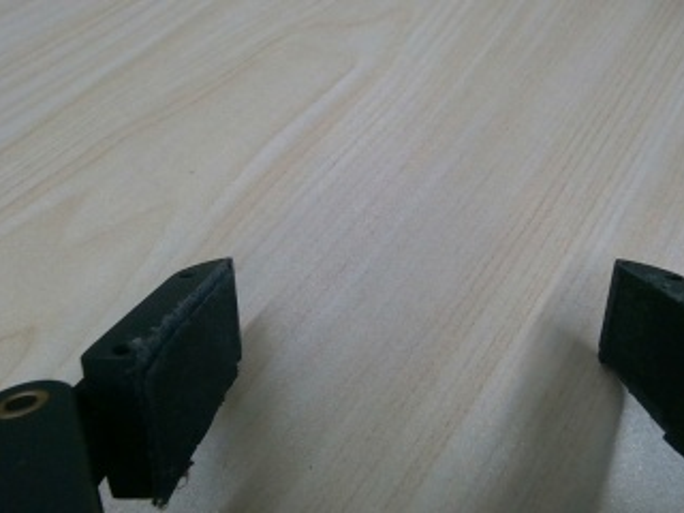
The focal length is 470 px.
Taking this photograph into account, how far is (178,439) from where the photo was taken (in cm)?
6.9

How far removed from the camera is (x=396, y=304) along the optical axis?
0.355ft

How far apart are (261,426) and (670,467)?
0.274 ft

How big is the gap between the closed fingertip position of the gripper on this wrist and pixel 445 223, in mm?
19

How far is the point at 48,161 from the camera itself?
0.136 metres

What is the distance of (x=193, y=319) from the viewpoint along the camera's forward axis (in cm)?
7.4

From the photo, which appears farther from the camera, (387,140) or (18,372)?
(387,140)

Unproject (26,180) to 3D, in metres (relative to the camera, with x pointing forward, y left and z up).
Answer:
(0.133, 0.085, 0.021)

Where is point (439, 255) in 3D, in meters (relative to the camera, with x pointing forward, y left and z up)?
(0.114, -0.024, 0.000)

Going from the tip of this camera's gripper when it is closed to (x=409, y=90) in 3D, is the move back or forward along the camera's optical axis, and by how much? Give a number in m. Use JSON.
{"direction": "forward", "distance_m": 0.029}

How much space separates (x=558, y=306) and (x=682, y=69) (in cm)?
10.1

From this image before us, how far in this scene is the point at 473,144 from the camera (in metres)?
0.130

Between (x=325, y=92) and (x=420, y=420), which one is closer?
(x=420, y=420)

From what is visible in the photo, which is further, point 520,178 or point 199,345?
point 520,178

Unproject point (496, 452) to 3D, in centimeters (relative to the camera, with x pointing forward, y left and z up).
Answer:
(9.2, -3.2, -4.0)

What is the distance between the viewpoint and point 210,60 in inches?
6.01

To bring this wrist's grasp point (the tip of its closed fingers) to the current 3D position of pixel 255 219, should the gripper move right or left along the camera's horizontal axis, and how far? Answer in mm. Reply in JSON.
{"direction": "left", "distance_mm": 41}

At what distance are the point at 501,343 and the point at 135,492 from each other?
0.075m

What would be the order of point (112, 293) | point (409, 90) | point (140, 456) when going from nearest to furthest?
point (140, 456)
point (112, 293)
point (409, 90)

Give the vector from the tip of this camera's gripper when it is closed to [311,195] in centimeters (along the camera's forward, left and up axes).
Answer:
(1.2, 2.7, 2.4)

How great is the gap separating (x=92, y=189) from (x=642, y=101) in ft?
0.531

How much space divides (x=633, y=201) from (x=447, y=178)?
5.0 centimetres

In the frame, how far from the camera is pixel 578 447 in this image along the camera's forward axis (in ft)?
0.297

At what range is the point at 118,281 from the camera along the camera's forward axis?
116 millimetres

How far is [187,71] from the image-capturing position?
0.151m

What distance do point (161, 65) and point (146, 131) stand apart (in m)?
0.028

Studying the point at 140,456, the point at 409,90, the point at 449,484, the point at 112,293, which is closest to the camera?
the point at 140,456
